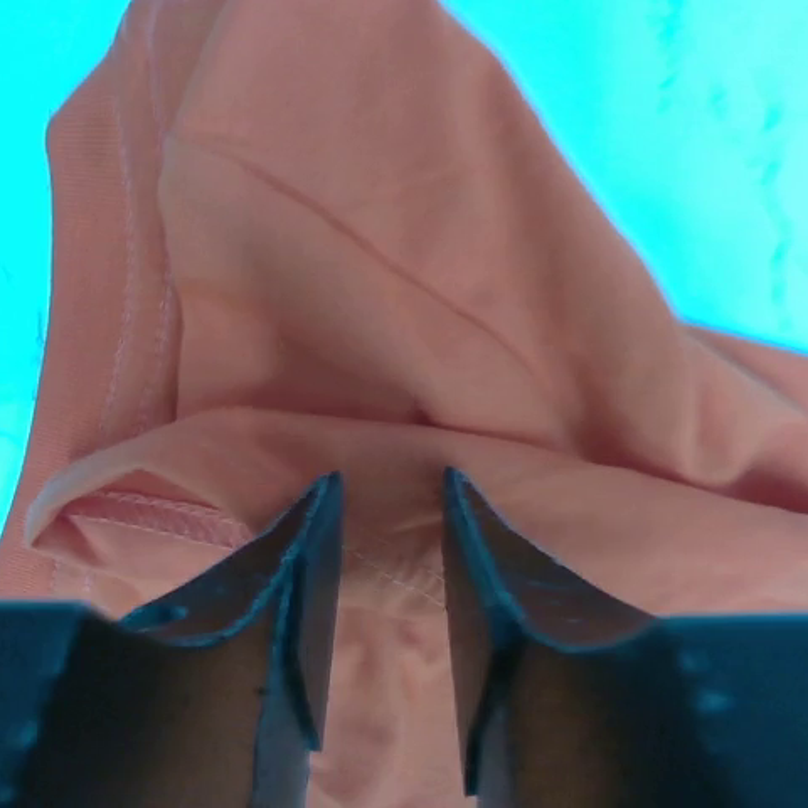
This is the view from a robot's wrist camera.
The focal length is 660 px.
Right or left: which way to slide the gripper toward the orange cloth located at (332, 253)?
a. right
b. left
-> b
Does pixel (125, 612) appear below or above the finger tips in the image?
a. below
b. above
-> a
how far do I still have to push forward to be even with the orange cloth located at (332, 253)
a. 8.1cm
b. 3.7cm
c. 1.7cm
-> b
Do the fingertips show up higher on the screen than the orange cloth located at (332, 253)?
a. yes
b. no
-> b
